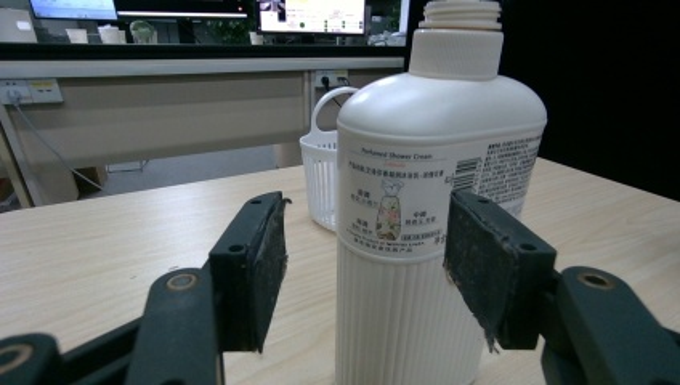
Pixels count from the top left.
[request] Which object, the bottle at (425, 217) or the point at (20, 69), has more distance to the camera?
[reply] point at (20, 69)
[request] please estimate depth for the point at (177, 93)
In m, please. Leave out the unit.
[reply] 1.451
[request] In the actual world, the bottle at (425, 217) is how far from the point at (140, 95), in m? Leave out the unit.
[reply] 1.563
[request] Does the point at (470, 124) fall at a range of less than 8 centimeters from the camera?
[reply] No
